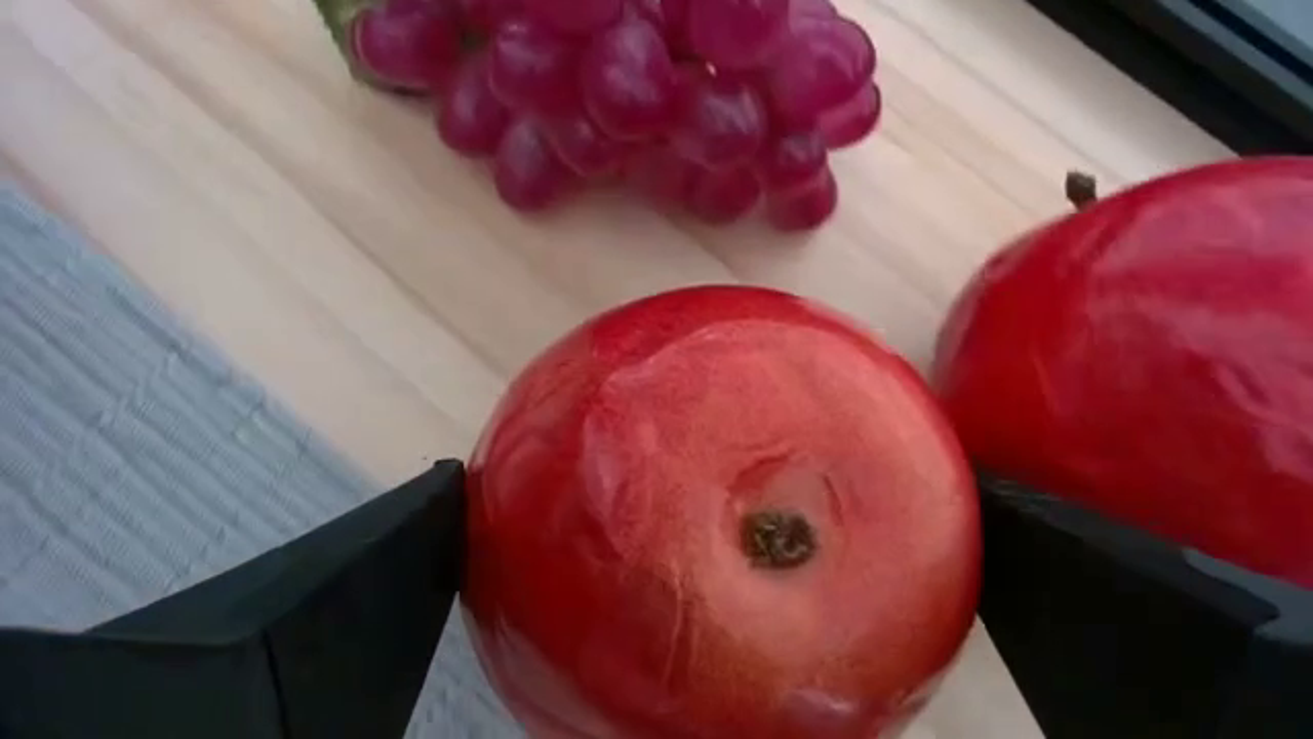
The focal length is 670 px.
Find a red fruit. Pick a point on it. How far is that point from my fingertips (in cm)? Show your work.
Where the fingertips would meet: pixel (716, 486), depth ≈ 10.9 cm
Red fruit: pixel (723, 575), depth ≈ 7.6 cm
Forward = object depth − fingertip depth = 7.6 − 10.9 = -3.3 cm
Right of the fingertips ≈ -0.2 cm
Down from the fingertips ≈ 0.5 cm
Total distance = √(forward² + right² + down²) = √((-3.3)² + (-0.2)² + 0.5²) = 3.3 cm
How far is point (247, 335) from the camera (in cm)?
13.9
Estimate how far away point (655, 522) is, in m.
0.077
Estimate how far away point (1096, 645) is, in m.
0.075
